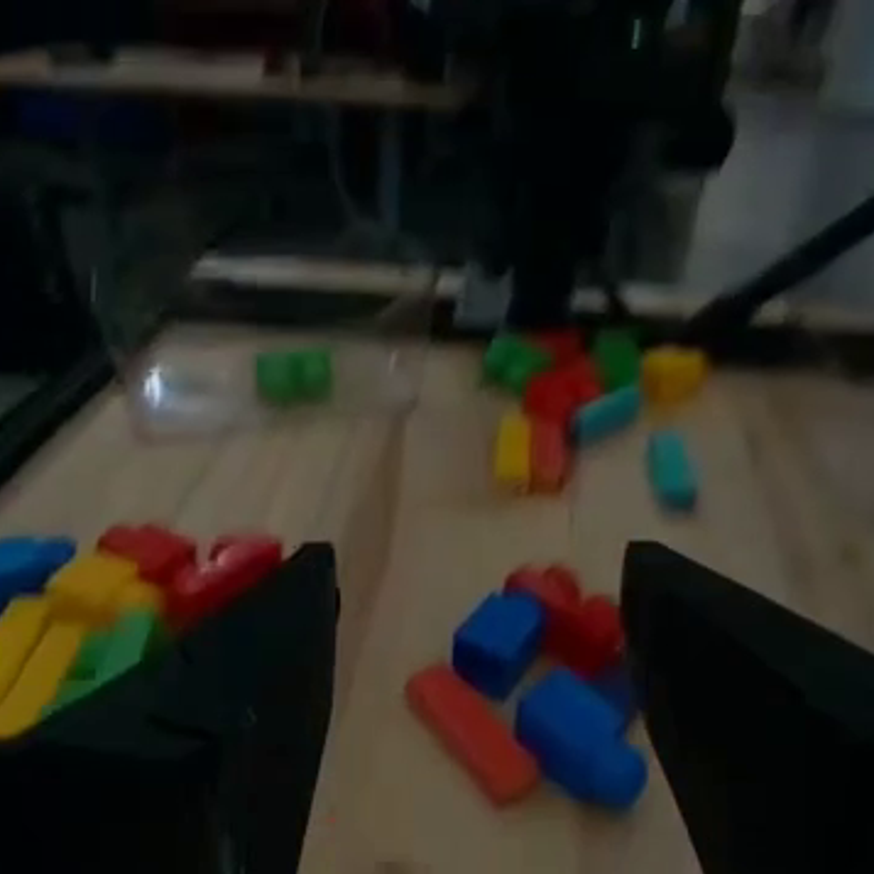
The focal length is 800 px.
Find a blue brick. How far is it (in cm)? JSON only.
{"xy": [498, 637], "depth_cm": 39.4}
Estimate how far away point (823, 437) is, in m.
0.632
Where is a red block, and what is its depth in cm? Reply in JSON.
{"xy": [449, 706], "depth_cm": 38.0}
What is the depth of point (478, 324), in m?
0.756
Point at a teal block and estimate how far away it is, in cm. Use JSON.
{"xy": [672, 476], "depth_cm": 55.7}
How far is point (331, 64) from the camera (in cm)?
328.2
